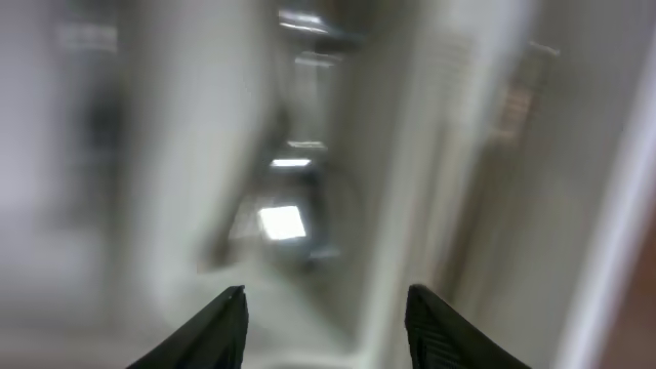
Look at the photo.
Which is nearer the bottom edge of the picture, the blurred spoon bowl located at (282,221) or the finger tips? The finger tips are nearer the bottom of the picture than the blurred spoon bowl located at (282,221).
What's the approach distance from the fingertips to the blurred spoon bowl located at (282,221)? 8 centimetres from the fingertips.
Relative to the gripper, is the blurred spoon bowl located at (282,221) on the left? yep
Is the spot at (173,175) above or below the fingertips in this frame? The spot at (173,175) appears above the fingertips in the frame.
